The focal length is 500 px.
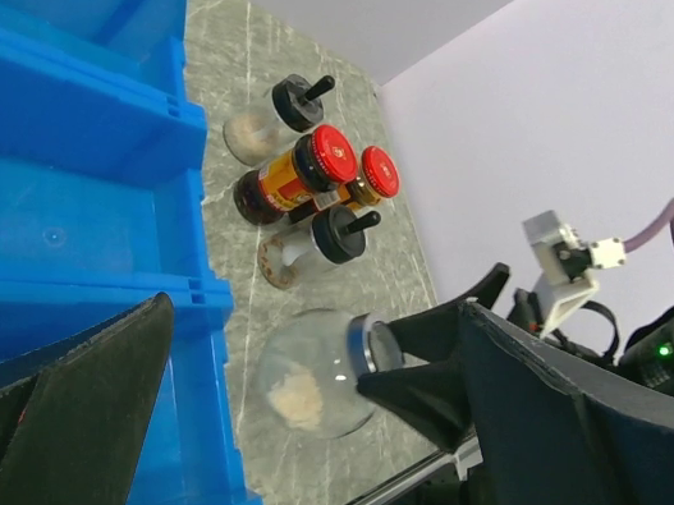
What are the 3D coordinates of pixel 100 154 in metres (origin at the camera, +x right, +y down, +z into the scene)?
(-0.196, -0.082, 0.411)

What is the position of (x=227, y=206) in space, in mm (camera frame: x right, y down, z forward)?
(-124, -52, 565)

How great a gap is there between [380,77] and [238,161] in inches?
21.63

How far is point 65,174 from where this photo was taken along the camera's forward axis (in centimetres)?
42.1

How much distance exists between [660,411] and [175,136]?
0.406 meters

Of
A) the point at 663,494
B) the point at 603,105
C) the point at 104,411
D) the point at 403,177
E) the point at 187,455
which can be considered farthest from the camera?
the point at 403,177

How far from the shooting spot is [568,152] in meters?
0.836

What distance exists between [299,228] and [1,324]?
1.034 ft

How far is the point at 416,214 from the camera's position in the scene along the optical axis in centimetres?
100.7

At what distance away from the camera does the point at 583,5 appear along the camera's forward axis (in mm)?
836

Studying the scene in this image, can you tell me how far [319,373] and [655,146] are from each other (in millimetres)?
681

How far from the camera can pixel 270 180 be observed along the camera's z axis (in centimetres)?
54.5

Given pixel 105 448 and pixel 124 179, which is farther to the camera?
pixel 124 179

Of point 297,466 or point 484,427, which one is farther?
point 297,466

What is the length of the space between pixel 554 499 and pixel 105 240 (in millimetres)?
422

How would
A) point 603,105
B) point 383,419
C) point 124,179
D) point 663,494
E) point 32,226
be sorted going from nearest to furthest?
point 663,494 < point 32,226 < point 124,179 < point 383,419 < point 603,105

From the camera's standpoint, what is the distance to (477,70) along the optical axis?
94.6 cm

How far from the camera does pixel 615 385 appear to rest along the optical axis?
8.6 centimetres

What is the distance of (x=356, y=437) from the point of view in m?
0.598

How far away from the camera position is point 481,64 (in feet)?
3.088

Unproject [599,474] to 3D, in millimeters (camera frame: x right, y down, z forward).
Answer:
(37, 31, 70)

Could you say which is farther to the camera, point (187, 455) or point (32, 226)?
point (187, 455)

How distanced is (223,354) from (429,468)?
0.396m
